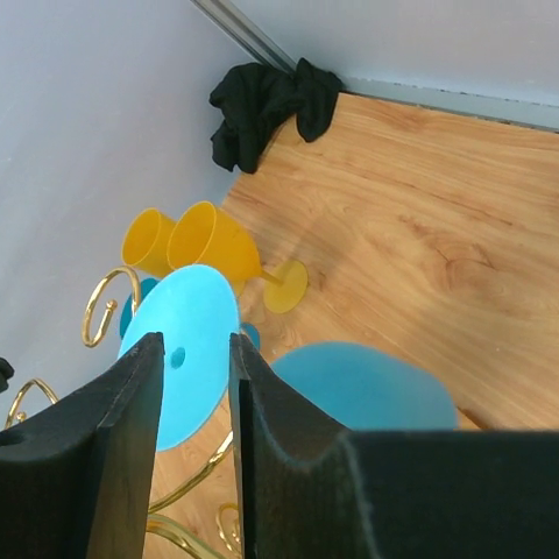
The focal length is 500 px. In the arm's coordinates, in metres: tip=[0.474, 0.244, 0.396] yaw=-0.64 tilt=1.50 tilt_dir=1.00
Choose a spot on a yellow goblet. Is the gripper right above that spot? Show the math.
Yellow goblet: pixel (211, 247)
Where the gripper would land: (558, 507)
Gap right in the image: about -0.202 m
Gap up in the image: about 0.263 m
Image right, in the arm's axes = (cos(yaw), sin(yaw)) = (cos(-0.64), sin(-0.64)) = (0.802, -0.597)
Image up, in the arm's axes = (-sin(yaw), cos(yaw)) = (0.597, 0.802)
Move = gap right * image right + gap up * image up = -0.202 * (0.802, -0.597) + 0.263 * (0.597, 0.802) = (-0.005, 0.332) m
Target = tip + move = (0.474, 0.244) + (-0.005, 0.332) = (0.469, 0.576) m
Length of the move = sqrt((-0.005)^2 + 0.332^2) = 0.332 m
Lined up (within 0.02 m)? 0.332 >= 0.02, so no
